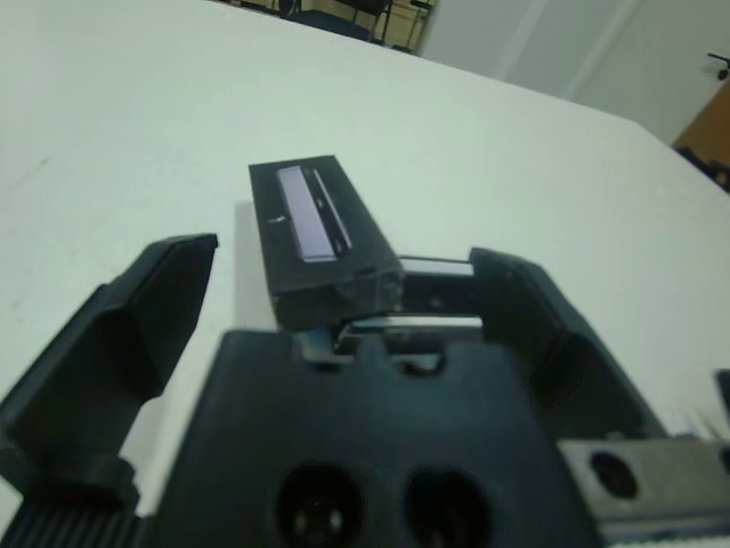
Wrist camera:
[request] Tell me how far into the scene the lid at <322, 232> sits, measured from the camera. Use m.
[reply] From the lens, the lid at <322, 232> is about 0.153 metres away.
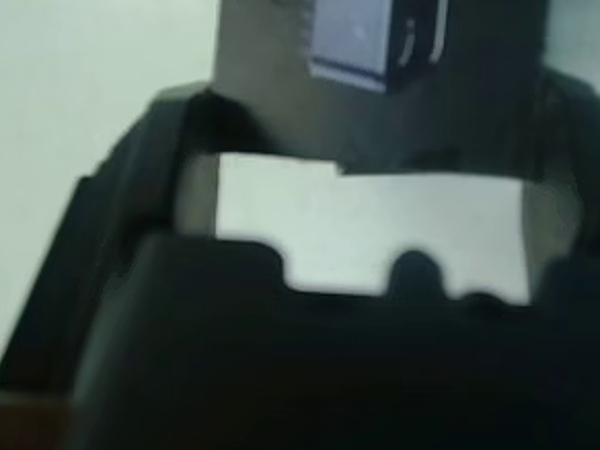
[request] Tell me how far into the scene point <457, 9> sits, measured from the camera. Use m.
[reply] From the lens, point <457, 9> is about 0.095 metres away.
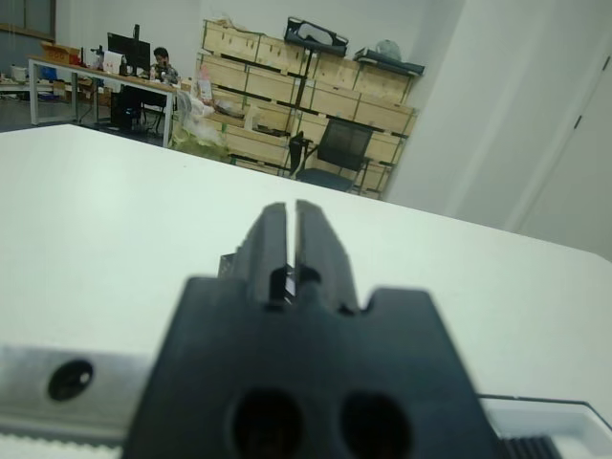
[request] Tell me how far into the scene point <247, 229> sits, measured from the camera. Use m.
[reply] From the lens, point <247, 229> is about 0.376 metres away.
